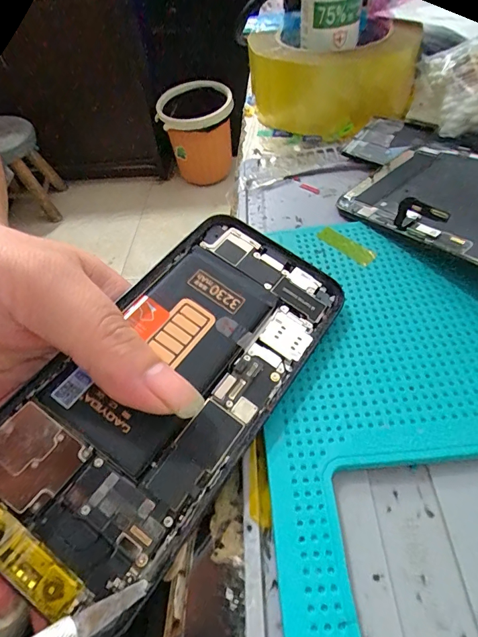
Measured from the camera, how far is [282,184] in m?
0.239

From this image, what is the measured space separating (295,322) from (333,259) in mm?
49

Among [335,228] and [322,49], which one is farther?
[322,49]

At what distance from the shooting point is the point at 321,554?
11.3cm

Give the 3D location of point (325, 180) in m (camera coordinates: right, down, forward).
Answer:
(0.052, -0.083, 0.233)

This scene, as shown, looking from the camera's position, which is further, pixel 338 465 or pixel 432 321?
pixel 432 321

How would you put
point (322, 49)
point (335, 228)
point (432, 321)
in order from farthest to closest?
point (322, 49) → point (335, 228) → point (432, 321)

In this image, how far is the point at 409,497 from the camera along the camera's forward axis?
12.6cm

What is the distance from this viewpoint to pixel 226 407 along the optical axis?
136 millimetres

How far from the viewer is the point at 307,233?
0.651ft

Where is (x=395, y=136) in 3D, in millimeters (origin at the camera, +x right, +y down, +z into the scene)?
(97, -113, 240)

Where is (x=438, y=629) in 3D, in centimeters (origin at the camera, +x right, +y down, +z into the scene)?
(5.5, 8.5, 10.6)

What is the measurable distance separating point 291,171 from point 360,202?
58 millimetres

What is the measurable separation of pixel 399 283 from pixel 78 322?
0.438ft

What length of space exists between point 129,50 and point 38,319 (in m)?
1.505

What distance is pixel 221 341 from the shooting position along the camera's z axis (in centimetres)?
14.7

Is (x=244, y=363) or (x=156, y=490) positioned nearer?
(x=156, y=490)

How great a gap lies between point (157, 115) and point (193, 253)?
137.6 cm

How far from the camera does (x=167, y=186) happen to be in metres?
1.596

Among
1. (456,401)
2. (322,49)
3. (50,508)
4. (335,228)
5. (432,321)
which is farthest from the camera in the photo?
(322,49)

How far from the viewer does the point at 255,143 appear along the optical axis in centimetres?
28.2

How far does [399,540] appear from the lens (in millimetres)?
119

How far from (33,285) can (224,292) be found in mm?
69
